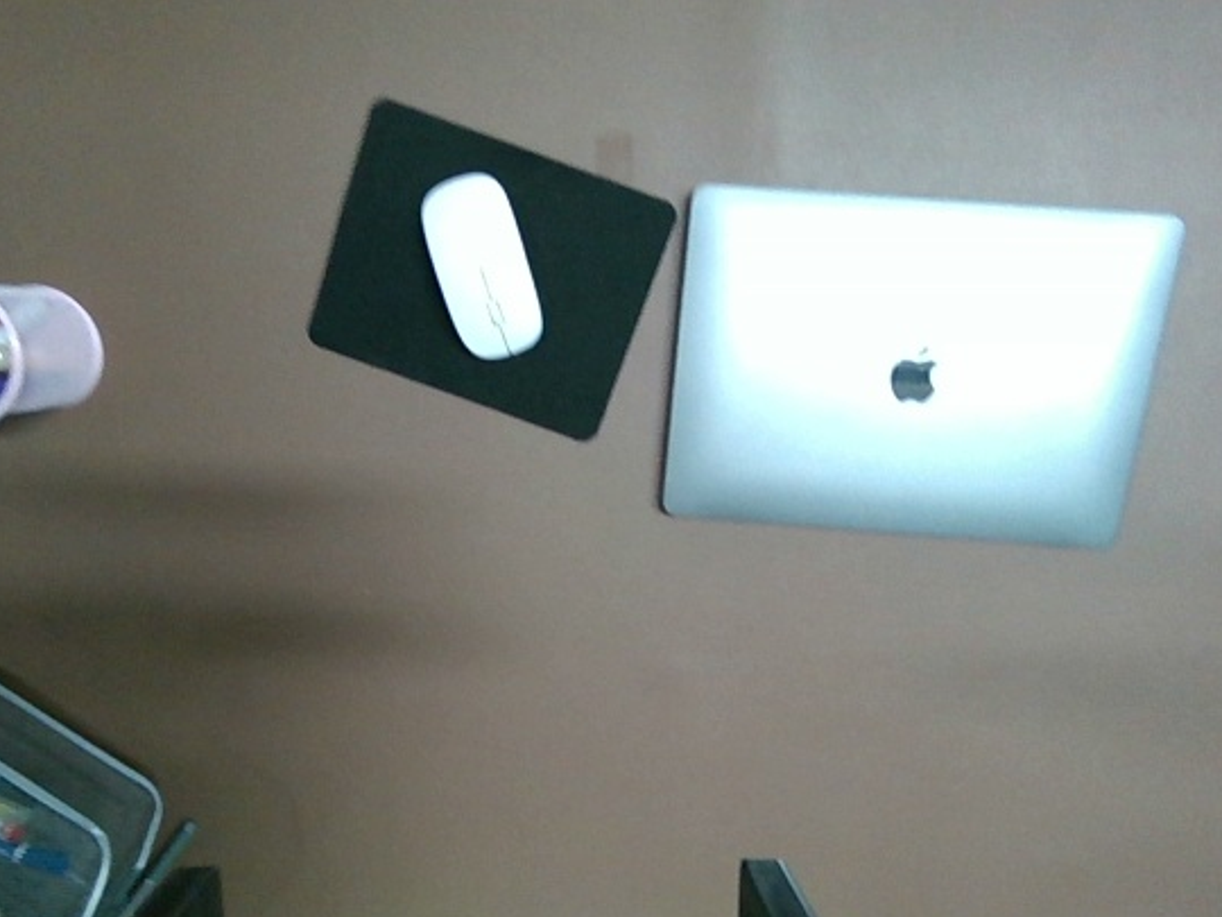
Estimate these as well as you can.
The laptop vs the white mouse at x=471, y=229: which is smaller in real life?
The white mouse
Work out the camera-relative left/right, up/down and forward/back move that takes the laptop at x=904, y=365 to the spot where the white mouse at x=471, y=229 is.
Left: 28cm; up: 8cm; back: 2cm
